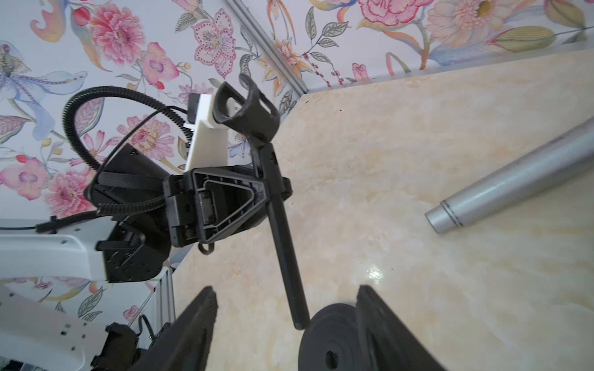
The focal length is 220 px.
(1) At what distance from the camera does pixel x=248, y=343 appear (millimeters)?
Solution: 369 millimeters.
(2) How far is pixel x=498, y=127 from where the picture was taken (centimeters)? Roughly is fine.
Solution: 30 centimeters.
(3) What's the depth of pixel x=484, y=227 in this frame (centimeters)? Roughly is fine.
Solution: 26 centimeters.
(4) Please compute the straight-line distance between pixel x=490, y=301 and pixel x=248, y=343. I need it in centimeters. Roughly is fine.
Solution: 33 centimeters.
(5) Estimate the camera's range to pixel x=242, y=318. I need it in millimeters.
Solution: 407 millimeters.
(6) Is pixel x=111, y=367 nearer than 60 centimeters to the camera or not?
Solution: Yes.
